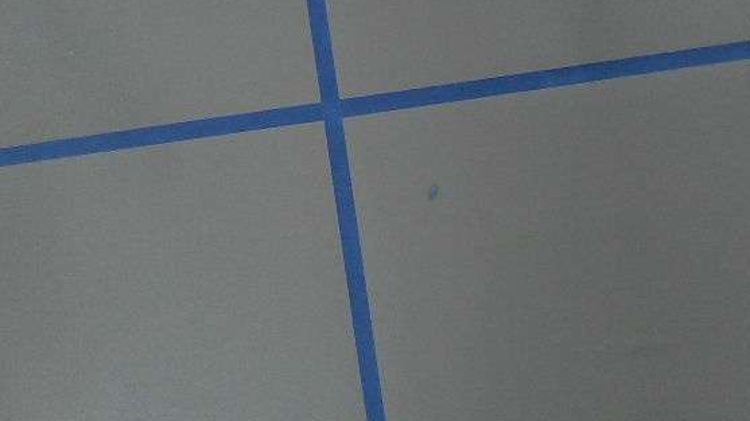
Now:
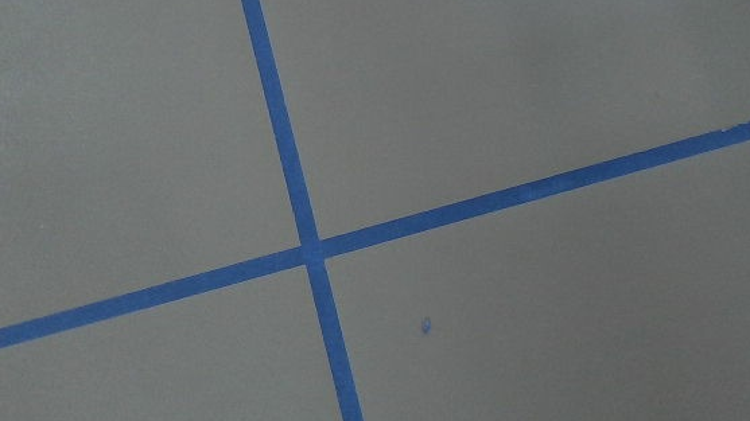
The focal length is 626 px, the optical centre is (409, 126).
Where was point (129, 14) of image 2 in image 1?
out of view
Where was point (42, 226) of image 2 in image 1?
[71, 52]
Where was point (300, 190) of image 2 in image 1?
[326, 48]
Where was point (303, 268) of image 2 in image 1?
[321, 123]
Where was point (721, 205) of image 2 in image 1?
[734, 114]
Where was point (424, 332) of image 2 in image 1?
[430, 198]
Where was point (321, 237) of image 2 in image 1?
[341, 96]
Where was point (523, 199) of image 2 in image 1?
[542, 84]
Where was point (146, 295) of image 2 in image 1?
[168, 130]
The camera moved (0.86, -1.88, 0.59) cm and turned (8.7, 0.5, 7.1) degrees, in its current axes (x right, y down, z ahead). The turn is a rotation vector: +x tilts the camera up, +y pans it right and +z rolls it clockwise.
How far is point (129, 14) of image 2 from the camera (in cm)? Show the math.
Match in image 1: out of view, so can't triangulate
Depth ≈ 35.7 cm
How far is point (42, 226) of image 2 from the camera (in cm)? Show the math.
Match in image 1: (71, 52)
Lens distortion: small
Without the rotation = (71, 52) rotated by (-8.7, -0.5, -7.1) degrees = (64, 190)
Shift in y = 190 - 226 = -36 px
Pixels from centre = 190 - 126 = 64 px
Depth = (focal length · move down - pixels from centre · move ahead) / shift = (626 · (-1.88) - 64 · 0.59) / (-36) = (-1176.88 - 37.76) / (-36) = -1214.64 / (-36) = 33.7 cm
